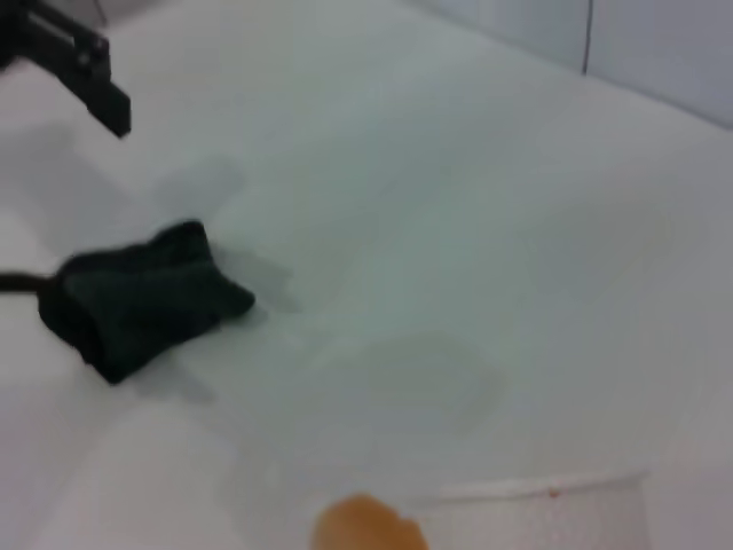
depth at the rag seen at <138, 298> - 362 mm.
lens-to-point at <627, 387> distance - 323 mm.
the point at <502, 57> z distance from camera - 543 mm.
